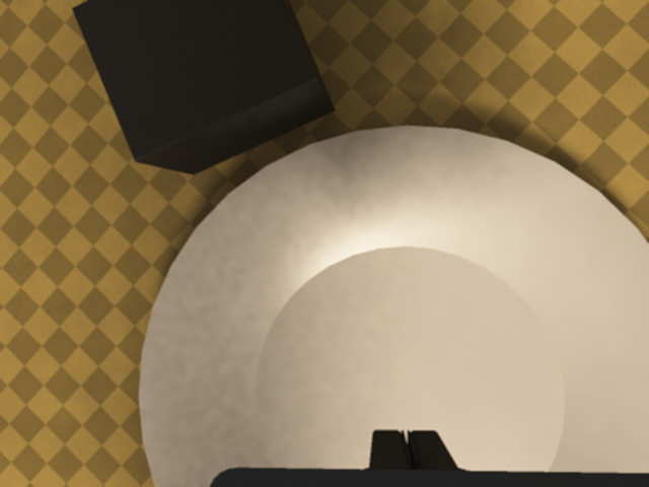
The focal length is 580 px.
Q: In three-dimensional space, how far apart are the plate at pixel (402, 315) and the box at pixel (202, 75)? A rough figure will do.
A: Approximately 124 millimeters.
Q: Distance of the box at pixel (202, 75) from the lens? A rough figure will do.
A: Roughly 196 millimeters.
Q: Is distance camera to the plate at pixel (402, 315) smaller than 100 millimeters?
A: nope
